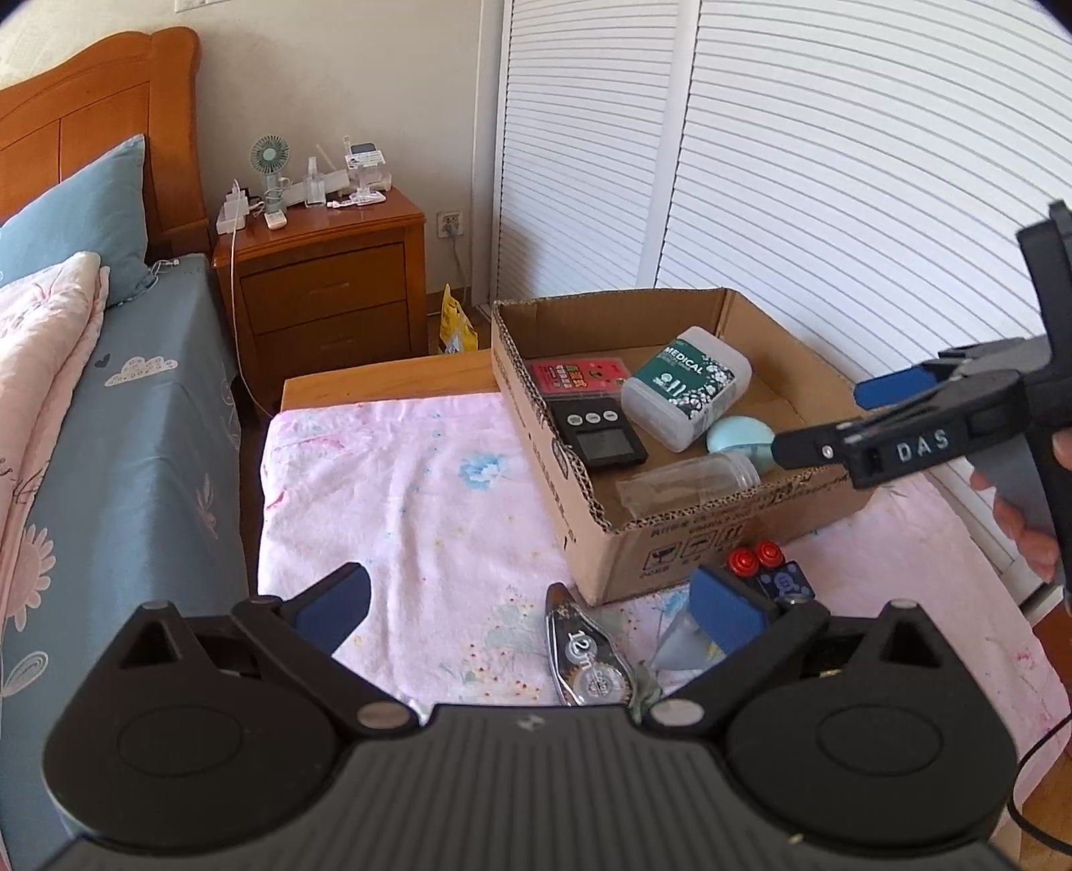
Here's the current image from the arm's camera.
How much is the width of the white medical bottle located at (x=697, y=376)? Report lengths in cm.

6.4 centimetres

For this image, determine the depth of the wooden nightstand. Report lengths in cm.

101.4 centimetres

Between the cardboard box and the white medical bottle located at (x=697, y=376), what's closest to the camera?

the cardboard box

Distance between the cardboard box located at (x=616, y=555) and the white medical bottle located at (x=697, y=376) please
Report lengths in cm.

16.6 centimetres

